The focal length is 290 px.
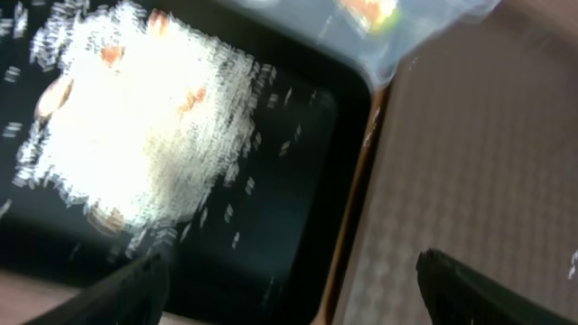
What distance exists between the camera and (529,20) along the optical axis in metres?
0.335

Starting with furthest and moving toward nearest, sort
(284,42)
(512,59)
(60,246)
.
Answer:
(512,59) > (284,42) > (60,246)

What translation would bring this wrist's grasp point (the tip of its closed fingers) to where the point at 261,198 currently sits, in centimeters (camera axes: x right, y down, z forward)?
(-2.1, -0.9, 11.5)

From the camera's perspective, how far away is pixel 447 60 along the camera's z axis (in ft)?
0.953

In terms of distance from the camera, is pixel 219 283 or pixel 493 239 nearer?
pixel 219 283

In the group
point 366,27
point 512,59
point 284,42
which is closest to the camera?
point 284,42

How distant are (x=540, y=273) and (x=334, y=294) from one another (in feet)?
0.691

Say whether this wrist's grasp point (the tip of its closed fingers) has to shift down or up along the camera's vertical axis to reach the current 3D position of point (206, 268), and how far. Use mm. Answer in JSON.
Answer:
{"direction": "down", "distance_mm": 35}

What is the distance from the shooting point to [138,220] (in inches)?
7.33

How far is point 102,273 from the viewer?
174 millimetres

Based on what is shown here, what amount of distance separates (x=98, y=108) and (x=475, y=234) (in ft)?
1.031

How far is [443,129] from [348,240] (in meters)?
0.142

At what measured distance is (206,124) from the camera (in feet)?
0.685

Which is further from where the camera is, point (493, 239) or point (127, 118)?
point (493, 239)

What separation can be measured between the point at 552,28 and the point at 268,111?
1.184 feet

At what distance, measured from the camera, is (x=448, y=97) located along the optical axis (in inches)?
11.07

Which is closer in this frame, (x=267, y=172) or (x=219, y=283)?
(x=219, y=283)

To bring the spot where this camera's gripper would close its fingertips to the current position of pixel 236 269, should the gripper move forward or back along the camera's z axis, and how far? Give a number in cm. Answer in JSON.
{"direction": "forward", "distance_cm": 10.1}

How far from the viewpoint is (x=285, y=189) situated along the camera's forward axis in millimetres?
217

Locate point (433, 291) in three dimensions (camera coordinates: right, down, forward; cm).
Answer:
(4.3, 3.8, 8.7)

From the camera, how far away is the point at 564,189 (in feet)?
0.993

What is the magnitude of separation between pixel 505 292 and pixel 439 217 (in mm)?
203

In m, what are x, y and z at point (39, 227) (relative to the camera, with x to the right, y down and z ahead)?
(-0.148, 0.038, 0.170)

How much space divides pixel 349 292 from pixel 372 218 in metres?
0.058

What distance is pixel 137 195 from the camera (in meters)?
0.189

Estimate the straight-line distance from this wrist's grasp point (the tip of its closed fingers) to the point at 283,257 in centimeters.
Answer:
11.6

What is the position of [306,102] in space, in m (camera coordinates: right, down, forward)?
(0.012, -0.049, 0.236)
